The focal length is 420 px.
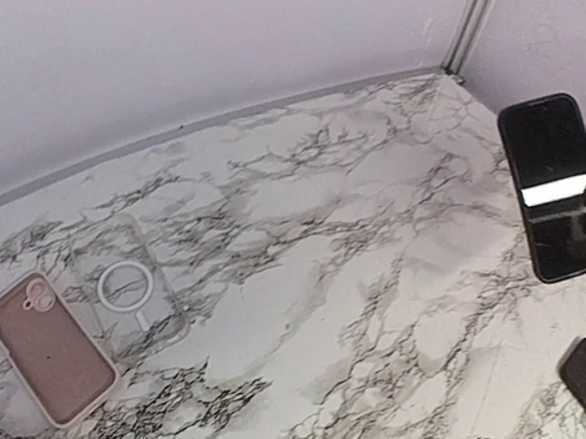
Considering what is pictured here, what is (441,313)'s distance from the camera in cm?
40.0

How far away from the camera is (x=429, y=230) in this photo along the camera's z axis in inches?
18.36

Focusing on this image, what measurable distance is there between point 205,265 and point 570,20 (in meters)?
0.67

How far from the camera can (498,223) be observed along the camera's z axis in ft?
1.61

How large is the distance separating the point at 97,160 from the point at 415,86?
50.6 cm

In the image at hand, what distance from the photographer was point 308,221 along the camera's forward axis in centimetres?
45.2

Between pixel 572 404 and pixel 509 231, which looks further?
pixel 509 231

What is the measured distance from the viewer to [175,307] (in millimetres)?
368

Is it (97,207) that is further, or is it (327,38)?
(327,38)

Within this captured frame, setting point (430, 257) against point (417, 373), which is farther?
point (430, 257)

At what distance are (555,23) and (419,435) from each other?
66.3 centimetres

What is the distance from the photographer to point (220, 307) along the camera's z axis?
0.37 m

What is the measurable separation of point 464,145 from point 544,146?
292 mm

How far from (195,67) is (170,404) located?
0.39 meters

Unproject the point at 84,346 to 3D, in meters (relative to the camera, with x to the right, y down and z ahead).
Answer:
(-0.185, 0.109, 0.329)

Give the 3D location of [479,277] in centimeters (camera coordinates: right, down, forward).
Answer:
(20.7, 6.2, 43.3)

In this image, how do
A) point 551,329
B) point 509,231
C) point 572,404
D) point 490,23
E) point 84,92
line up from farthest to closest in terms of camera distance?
point 490,23, point 509,231, point 84,92, point 551,329, point 572,404

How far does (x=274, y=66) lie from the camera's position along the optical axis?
56.3cm

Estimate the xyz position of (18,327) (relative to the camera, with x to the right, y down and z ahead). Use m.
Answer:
(-0.258, 0.096, 0.327)

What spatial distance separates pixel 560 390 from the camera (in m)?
0.35

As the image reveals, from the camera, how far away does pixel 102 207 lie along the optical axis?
1.407 ft

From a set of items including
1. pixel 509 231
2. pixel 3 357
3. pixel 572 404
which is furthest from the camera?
pixel 509 231

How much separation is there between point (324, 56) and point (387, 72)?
0.16 metres
